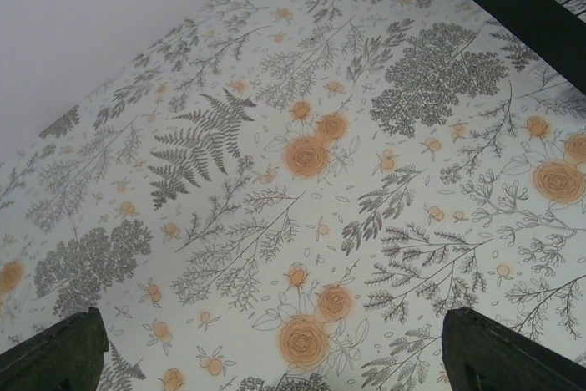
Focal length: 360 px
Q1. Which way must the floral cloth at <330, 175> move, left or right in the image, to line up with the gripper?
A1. Left

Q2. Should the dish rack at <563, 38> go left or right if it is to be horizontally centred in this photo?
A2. Left

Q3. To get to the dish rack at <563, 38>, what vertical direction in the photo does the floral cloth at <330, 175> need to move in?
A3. Up

